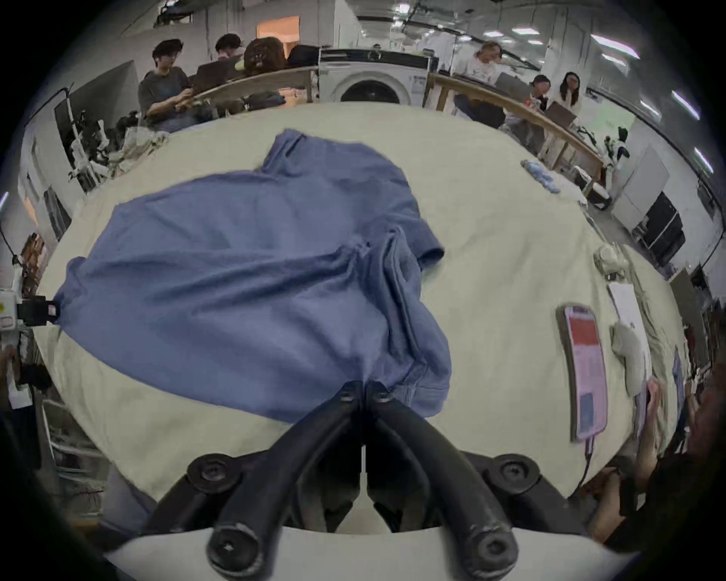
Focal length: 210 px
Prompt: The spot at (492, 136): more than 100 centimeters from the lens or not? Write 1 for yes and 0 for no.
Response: 0

